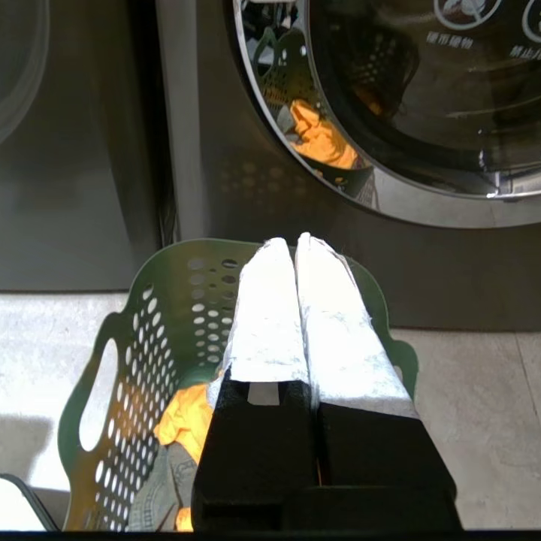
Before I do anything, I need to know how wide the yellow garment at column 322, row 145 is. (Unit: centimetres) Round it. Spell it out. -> Four centimetres.
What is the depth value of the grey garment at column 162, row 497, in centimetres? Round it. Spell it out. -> Fifty-six centimetres.
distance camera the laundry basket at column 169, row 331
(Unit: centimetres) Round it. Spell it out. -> Sixty-three centimetres.
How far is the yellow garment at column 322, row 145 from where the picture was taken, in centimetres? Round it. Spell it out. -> Fifty-one centimetres.
